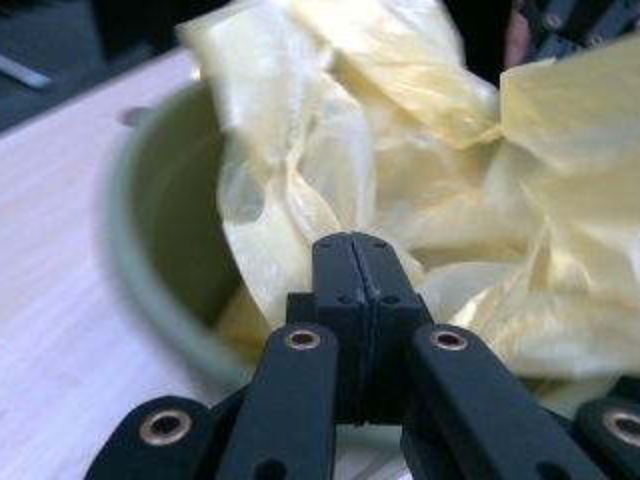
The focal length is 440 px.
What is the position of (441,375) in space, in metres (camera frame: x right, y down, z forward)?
(0.018, 0.020, 0.064)

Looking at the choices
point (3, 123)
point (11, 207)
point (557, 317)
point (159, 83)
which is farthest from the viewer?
point (3, 123)

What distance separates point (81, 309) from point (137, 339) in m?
0.054

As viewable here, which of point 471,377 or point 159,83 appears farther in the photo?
point 159,83

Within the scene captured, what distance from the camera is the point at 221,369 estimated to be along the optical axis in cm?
10.6

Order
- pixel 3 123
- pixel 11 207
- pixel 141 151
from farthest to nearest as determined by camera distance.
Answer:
1. pixel 3 123
2. pixel 11 207
3. pixel 141 151

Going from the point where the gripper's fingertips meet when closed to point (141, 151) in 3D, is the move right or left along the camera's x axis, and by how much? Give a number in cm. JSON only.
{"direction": "left", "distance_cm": 8.5}

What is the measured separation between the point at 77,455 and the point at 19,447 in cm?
3.6

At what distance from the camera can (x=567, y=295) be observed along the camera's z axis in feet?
0.486

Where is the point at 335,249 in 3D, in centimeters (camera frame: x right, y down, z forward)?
(0.4, 0.2, 11.2)

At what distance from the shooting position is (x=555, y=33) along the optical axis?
0.211 m

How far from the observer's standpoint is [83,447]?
273 mm

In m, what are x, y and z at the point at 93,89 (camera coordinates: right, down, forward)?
(-0.931, -0.620, 1.750)

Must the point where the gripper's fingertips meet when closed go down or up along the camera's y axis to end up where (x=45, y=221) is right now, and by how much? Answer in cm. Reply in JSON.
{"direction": "up", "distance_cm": 2.5}

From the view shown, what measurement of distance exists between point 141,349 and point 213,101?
20.1 centimetres

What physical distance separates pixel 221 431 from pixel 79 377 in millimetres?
298

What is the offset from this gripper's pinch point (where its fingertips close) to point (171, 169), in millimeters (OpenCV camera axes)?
(-82, -43, 102)

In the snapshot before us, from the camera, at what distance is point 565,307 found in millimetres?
147

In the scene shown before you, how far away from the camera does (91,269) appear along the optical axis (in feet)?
1.205

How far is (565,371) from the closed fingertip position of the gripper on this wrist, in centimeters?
8.3

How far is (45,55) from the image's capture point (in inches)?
73.90

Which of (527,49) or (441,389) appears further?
(527,49)

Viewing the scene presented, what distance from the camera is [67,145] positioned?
0.474 meters

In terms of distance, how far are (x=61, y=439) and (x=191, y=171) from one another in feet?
0.647

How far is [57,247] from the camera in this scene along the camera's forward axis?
37.7cm

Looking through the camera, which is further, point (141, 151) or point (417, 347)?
point (141, 151)

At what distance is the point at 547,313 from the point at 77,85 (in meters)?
2.039
